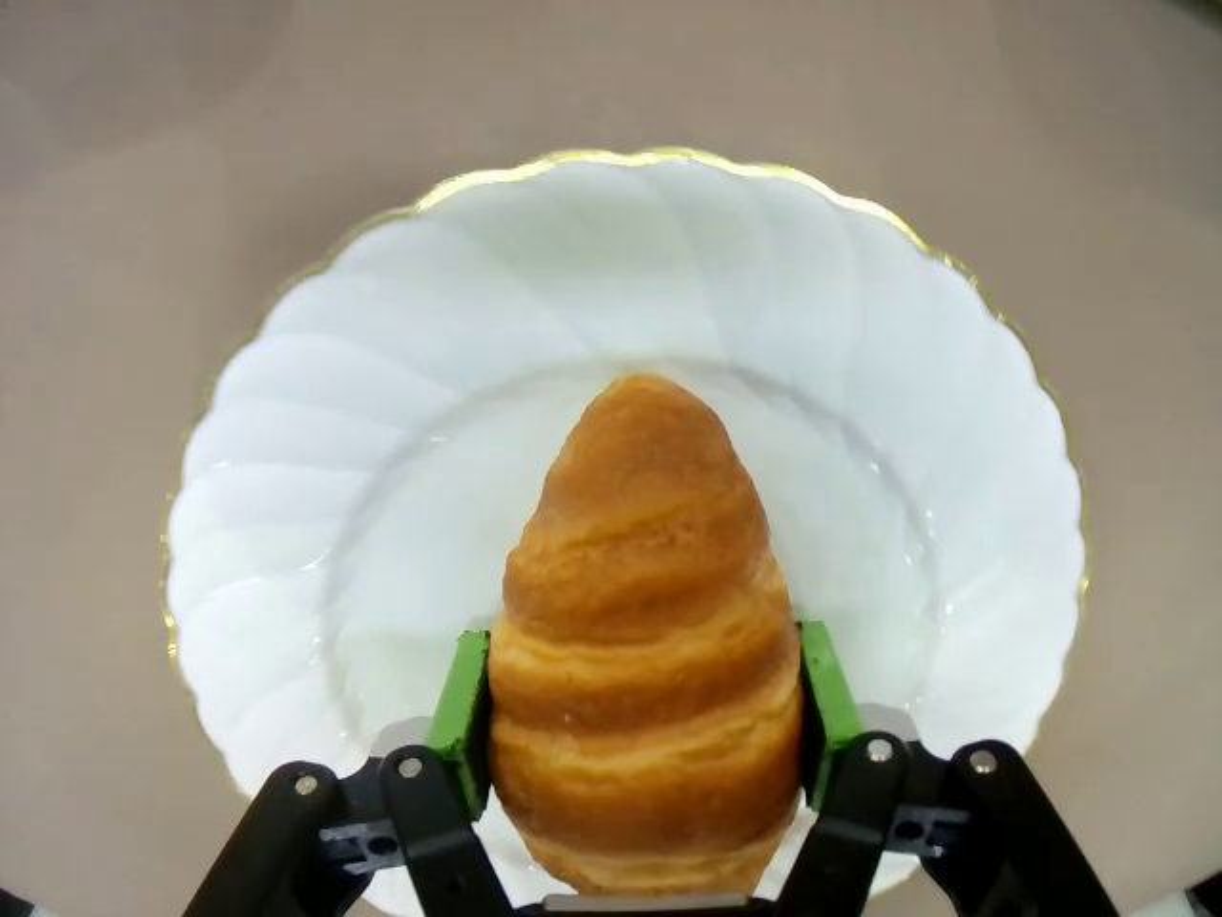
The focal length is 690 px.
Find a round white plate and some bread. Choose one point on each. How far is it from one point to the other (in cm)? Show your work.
Round white plate: pixel (384, 423), depth ≈ 13.0 cm
Bread: pixel (648, 652), depth ≈ 11.6 cm
Offset in the image plane ≈ 6.5 cm
Depth offset = 13.0 - 11.6 = 1.4 cm
Straight-line distance = √(offset in the image plane² + depth offset²) = √(6.5² + 1.4²) = 6.6 cm
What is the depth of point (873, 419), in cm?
13.0
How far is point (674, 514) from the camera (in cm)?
11.7
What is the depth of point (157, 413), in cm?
14.1
